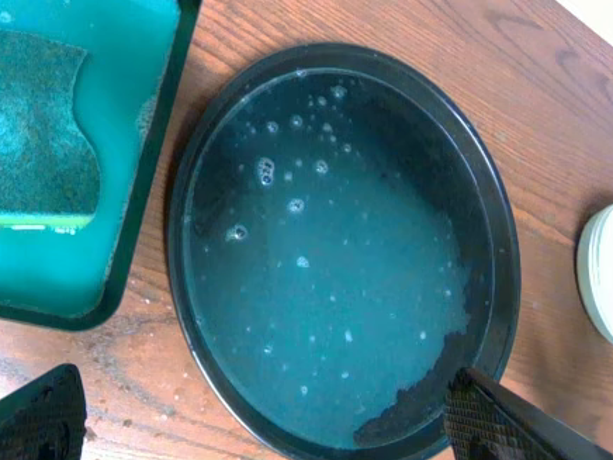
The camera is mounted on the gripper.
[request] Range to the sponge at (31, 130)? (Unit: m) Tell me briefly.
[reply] 0.258 metres, roughly.
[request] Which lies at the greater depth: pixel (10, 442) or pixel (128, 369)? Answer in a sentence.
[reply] The more distant is pixel (128, 369).
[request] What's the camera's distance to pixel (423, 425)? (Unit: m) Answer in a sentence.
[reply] Its depth is about 0.402 metres.
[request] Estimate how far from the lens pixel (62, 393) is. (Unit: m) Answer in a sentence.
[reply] That's 0.082 metres.
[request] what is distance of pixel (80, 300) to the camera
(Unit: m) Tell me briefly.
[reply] 0.277 metres, roughly.
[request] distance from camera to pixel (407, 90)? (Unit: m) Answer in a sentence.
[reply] It's roughly 0.449 metres from the lens.
